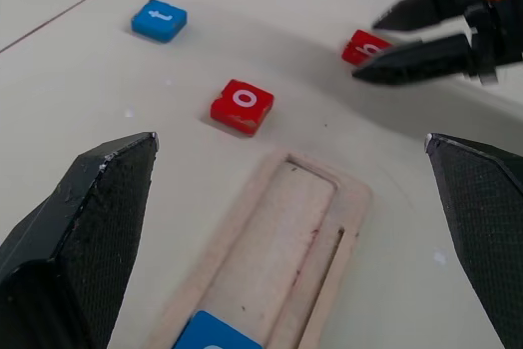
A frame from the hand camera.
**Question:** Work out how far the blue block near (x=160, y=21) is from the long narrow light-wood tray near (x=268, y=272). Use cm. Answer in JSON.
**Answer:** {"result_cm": 18.8}

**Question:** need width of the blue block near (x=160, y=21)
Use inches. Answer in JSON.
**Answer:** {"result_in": 1.2}

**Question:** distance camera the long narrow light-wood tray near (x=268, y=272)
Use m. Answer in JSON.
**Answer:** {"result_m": 0.179}

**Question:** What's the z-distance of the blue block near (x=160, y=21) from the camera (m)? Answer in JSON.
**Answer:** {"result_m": 0.281}

